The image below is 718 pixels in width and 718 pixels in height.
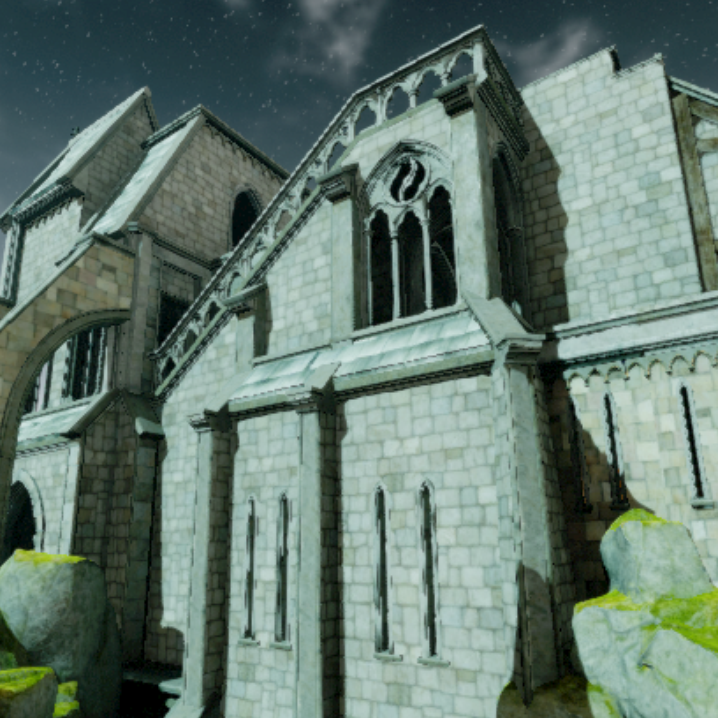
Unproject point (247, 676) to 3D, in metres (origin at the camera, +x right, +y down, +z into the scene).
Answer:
(-2.32, 6.61, 11.25)

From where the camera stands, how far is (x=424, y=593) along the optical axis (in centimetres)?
952

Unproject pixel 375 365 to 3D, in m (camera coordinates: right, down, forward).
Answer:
(0.34, 0.15, 11.22)

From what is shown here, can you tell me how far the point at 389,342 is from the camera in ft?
38.7

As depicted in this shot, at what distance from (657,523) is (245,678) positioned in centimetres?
859

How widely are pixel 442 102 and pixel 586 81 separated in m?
4.44

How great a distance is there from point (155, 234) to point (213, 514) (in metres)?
10.4

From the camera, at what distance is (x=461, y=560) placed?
928cm

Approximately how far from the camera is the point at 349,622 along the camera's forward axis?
10208 millimetres

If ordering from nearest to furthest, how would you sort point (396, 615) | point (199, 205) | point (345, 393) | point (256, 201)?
point (396, 615)
point (345, 393)
point (199, 205)
point (256, 201)

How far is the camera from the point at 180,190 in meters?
20.7

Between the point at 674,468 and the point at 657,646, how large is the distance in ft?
15.5

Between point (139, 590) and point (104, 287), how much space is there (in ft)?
28.8

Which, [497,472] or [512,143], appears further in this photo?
[512,143]

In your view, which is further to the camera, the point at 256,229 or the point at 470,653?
the point at 256,229

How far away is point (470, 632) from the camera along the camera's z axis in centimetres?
887

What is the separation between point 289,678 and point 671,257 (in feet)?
38.6

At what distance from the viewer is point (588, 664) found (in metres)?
7.71

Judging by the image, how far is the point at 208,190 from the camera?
21.9m

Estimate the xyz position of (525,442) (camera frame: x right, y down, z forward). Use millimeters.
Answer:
(2717, 1381, 9021)

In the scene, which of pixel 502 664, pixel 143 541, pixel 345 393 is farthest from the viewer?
pixel 143 541

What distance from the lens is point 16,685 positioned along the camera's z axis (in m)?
8.37

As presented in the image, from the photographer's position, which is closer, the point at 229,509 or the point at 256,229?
the point at 229,509
